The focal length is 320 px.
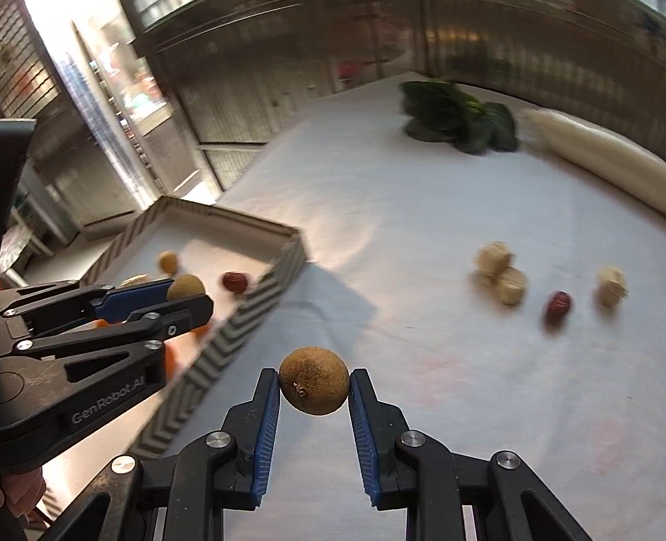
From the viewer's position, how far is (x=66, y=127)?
1.19 m

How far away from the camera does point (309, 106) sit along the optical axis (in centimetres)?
53.2

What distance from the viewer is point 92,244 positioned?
1851mm

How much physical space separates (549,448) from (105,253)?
457mm

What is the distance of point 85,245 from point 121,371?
2549 millimetres

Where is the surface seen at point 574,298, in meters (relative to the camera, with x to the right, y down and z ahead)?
(0.204, 0.018, 0.209)

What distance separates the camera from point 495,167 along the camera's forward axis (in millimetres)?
328

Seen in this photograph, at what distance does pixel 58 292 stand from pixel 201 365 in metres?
0.11

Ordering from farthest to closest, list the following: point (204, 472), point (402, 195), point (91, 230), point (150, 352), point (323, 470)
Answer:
point (91, 230)
point (402, 195)
point (323, 470)
point (150, 352)
point (204, 472)

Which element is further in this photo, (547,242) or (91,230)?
(91,230)

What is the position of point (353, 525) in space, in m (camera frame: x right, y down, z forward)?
(0.016, 0.148, 0.141)

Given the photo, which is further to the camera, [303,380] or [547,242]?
[547,242]

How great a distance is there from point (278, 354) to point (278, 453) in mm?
74

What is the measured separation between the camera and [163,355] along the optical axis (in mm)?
103

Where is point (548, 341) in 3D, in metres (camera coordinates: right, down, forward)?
(0.162, 0.048, 0.193)

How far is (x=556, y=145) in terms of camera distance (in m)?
0.32

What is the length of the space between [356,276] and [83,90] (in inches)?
72.35

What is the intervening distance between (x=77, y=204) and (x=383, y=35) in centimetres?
226.7

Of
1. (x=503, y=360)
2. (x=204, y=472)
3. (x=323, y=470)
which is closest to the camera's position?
(x=204, y=472)

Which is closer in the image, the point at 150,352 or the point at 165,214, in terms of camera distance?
the point at 150,352

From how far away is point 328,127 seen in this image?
17.79 inches

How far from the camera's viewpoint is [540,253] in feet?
0.80

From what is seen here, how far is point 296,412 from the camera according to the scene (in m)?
0.20
